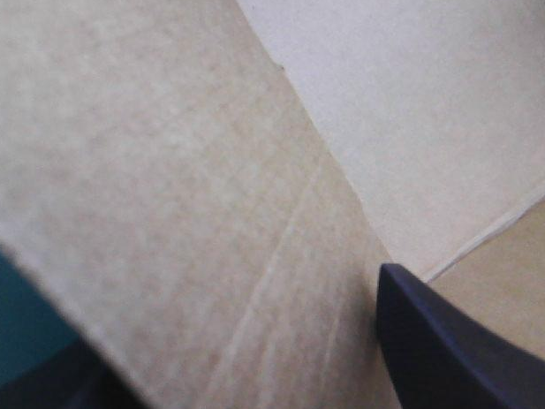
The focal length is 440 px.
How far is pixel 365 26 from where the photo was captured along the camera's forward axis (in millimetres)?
172

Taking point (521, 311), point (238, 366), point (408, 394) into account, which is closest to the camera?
point (238, 366)

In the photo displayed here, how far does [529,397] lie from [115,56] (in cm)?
8.2

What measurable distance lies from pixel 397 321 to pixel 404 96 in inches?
4.19

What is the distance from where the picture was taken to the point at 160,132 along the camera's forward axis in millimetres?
77

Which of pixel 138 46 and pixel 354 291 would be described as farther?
pixel 354 291

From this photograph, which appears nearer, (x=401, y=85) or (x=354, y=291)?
(x=354, y=291)

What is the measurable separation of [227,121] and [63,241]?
0.186 feet

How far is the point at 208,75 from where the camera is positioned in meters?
0.104

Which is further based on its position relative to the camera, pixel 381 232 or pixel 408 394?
pixel 381 232

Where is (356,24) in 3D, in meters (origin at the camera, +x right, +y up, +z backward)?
(0.033, 0.072, -0.171)

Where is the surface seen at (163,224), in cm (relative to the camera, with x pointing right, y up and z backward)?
(-1.7, -0.3, -6.8)

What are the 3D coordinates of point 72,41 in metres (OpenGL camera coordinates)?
(-0.031, 0.025, -0.067)

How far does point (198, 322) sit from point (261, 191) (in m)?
0.042

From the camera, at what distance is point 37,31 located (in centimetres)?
6.1

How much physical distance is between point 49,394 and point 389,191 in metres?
0.146

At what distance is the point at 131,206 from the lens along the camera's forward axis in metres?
0.064

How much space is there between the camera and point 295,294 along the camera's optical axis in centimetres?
9.6

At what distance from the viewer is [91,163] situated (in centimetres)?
6.1

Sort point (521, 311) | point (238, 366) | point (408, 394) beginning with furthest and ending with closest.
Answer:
point (521, 311) > point (408, 394) > point (238, 366)

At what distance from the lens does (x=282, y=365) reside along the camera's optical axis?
0.268 ft

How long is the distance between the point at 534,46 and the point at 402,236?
0.098 m

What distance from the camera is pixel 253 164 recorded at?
105mm
